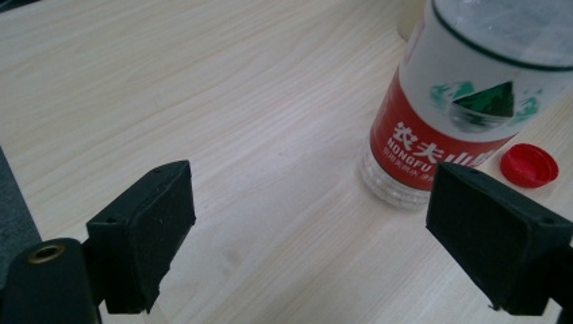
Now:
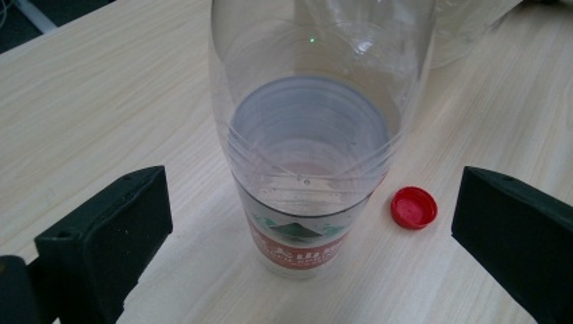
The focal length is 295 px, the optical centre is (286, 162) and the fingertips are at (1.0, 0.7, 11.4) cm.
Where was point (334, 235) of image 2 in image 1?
[516, 125]
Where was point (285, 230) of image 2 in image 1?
[480, 100]
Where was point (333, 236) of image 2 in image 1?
[512, 127]
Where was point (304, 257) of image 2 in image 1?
[453, 161]
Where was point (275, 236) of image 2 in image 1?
[446, 120]
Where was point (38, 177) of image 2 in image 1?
[146, 83]
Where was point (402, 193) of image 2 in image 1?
[516, 150]
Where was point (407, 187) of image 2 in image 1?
[523, 144]
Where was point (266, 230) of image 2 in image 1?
[442, 109]
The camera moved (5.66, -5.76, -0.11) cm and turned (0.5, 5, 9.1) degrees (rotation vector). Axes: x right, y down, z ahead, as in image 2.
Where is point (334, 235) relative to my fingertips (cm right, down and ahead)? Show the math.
In image 1: (516, 125)
Lens distortion: small
Corrected for the turn = (516, 125) rotated by (-0.5, -5, -9.1) degrees = (469, 98)
Shift in y = 98 − 235 = -137 px
Pixels from centre = 98 − 162 = -64 px
Depth = (focal length × move down − pixels from centre × move ahead) ÷ shift = (295 × (-5.76) − (-64) × (-0.11)) ÷ (-137) = (-1699.2 − 7.04) ÷ (-137) = -1706.24 ÷ (-137) = 12.5 cm
Right of the camera = (x − centre x) × depth ÷ focal length = (334 − 286) × 12.5 ÷ 295 = 2.0 cm
Down from the camera = (y − centre y) × depth ÷ focal length = (235 − 162) × 12.5 ÷ 295 = 3.1 cm
Offset = (right, down, depth) − fingertips = (2.0, 3.1, 12.5) − (1.0, 0.7, 11.4) = (1.0, 2.4, 1.1) cm
Is that point where the fingertips would close? no
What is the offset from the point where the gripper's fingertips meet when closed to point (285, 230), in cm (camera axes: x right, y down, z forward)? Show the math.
In image 1: (480, 100)
Lens distortion: small
Corrected for the turn = (480, 100) rotated by (-0.5, -5, -9.1) degrees = (434, 79)
Shift in y = 79 − 230 = -151 px
Pixels from centre = 79 − 162 = -83 px
Depth = (focal length × move down − pixels from centre × move ahead) ÷ shift = (295 × (-5.76) − (-83) × (-0.11)) ÷ (-151) = (-1699.2 − 9.13) ÷ (-151) = -1708.33 ÷ (-151) = 11.3 cm
Right of the camera = (x − centre x) × depth ÷ focal length = (285 − 286) × 11.3 ÷ 295 = 0.0 cm
Down from the camera = (y − centre y) × depth ÷ focal length = (230 − 162) × 11.3 ÷ 295 = 2.6 cm
Offset = (right, down, depth) − fingertips = (0.0, 2.6, 11.3) − (1.0, 0.7, 11.4) = (-1.0, 1.9, -0.1) cm
Is that point where the fingertips would close? maybe
